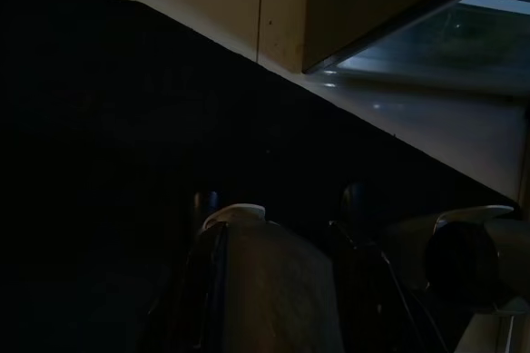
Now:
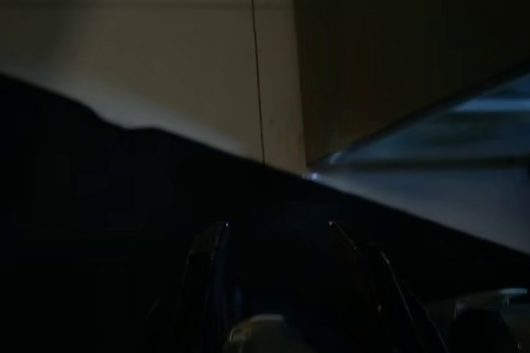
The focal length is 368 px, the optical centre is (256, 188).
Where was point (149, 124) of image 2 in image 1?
out of view
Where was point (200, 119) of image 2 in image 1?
[192, 1]
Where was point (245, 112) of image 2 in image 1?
[244, 0]
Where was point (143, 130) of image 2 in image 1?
[127, 4]
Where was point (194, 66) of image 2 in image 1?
out of view
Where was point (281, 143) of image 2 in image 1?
[279, 43]
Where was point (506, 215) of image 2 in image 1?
[493, 154]
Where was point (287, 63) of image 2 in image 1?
out of view
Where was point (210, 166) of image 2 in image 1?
[198, 57]
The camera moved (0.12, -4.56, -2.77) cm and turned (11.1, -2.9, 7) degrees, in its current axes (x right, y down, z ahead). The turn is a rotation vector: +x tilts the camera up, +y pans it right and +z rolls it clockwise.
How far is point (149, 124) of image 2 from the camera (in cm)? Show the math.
Same point in image 1: out of view, so can't triangulate
Depth by eye: about 67.0 cm
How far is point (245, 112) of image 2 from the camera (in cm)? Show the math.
Same point in image 1: (244, 0)
Lens distortion: small
Corrected for the turn = (244, 0) rotated by (-11.1, 2.9, -7) degrees = (246, 84)
Parallax in y = 84 - 112 = -28 px
Pixels from centre = 84 - 188 = -104 px
Depth = (focal length * move down - pixels from centre * move ahead) / parallax = (368 * (-4.56) - (-104) * (-2.77)) / (-28) = (-1678.08 - 288.08) / (-28) = -1966.16 / (-28) = 70.2 cm
